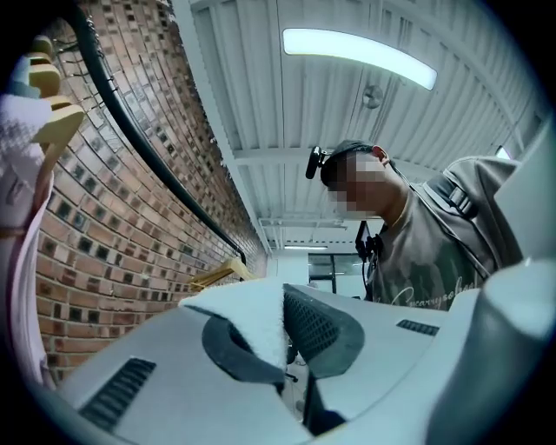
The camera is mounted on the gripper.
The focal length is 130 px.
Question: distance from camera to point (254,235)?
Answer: 99.3 in from the camera.

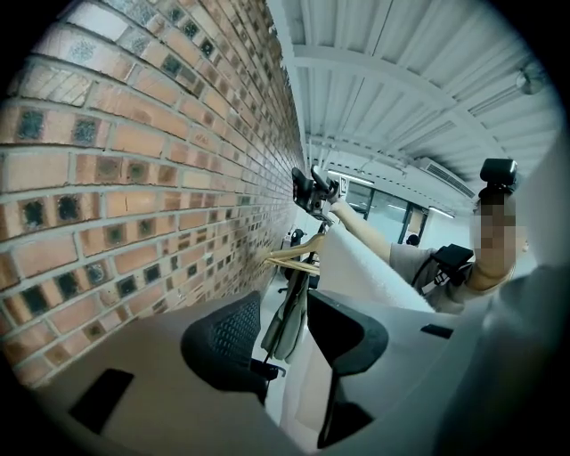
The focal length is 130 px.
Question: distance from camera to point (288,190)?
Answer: 70.0 in from the camera.

